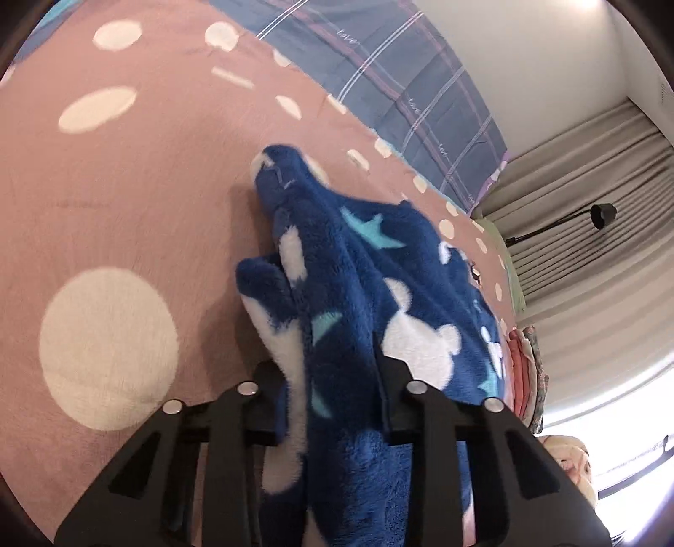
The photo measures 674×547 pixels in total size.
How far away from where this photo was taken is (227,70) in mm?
221

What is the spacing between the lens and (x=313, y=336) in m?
0.085

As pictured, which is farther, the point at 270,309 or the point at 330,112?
the point at 330,112

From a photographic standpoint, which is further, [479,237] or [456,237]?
[479,237]

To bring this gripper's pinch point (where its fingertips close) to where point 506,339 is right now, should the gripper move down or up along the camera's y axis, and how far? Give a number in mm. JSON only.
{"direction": "down", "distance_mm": 168}

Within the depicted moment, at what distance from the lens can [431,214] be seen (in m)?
0.741

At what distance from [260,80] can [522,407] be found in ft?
2.841

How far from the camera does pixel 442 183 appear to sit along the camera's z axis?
3.349 feet

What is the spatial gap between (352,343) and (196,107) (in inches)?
8.20

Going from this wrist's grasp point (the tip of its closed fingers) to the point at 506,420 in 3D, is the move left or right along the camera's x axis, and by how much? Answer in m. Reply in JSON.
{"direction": "right", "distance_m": 0.051}

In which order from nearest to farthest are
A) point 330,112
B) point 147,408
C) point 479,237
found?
point 147,408, point 330,112, point 479,237

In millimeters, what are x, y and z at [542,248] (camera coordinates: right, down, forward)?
(1155, -141, 1089)

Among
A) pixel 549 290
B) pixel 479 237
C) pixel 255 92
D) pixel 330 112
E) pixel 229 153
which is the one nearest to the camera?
pixel 229 153

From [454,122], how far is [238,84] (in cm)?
98.9

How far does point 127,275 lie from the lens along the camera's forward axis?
86 mm

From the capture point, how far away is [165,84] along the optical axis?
0.464 feet

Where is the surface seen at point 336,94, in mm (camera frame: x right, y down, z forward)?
(8, -524, 627)

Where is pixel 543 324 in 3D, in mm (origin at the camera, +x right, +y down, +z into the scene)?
(1123, 270, 1035)

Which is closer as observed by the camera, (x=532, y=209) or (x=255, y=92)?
(x=255, y=92)

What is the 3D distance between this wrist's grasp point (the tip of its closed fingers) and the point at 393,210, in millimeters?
125

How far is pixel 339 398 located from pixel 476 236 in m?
0.975

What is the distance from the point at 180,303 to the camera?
10.0 centimetres

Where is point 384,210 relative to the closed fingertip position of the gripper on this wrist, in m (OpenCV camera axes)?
(0.041, -0.086, 0.072)

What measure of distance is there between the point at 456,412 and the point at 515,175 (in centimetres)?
179.9

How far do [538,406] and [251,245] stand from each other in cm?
72.3

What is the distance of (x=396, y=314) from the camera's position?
14.6cm

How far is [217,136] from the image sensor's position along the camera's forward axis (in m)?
0.159
